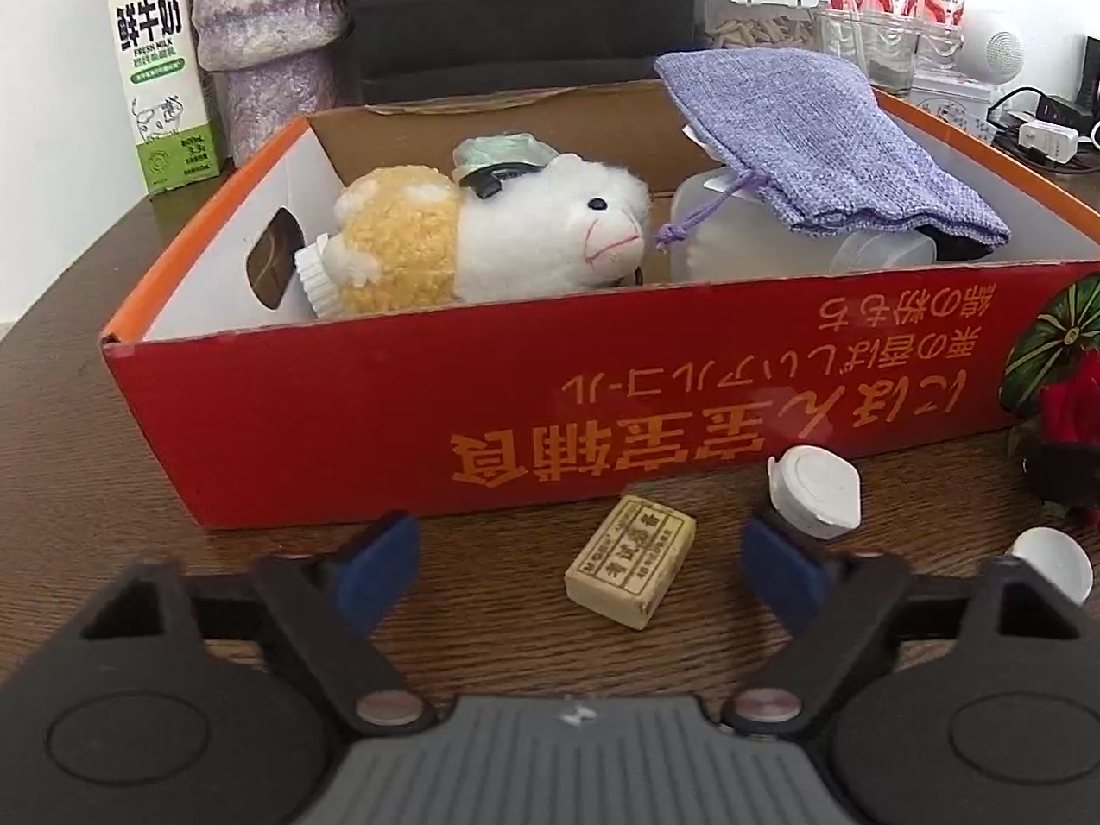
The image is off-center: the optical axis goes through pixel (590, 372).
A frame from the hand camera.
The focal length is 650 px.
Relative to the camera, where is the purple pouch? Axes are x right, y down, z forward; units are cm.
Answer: (8.4, -7.3, 19.9)
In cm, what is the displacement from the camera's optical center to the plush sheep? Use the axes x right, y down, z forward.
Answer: (-2.8, -4.4, 21.6)
